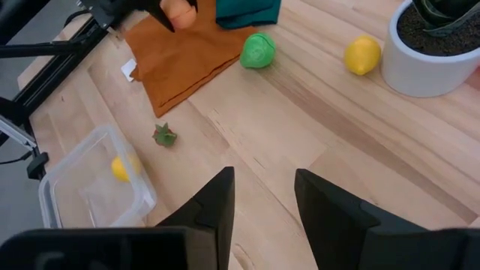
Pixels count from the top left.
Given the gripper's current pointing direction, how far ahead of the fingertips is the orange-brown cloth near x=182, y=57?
Roughly 39 cm ahead of the tips.
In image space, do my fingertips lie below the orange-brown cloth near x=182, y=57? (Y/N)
Y.
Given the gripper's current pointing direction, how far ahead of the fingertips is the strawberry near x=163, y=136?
Roughly 27 cm ahead of the tips.
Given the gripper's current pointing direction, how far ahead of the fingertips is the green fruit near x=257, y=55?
Roughly 29 cm ahead of the tips.
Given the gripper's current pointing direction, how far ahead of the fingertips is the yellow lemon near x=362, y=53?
Roughly 22 cm ahead of the tips.
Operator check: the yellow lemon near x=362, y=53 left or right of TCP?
From what I can see, right.
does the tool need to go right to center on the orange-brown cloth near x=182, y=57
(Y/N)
N.
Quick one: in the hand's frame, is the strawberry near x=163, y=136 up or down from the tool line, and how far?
The gripper's vertical error to the strawberry near x=163, y=136, expressed in its own frame, is 8 cm down.
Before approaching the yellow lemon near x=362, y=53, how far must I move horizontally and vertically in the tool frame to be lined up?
The alignment correction needed for the yellow lemon near x=362, y=53 in the gripper's frame is 14 cm to the right and 5 cm up.
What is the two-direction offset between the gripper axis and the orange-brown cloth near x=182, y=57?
You'd move 12 cm to the left and 4 cm up.
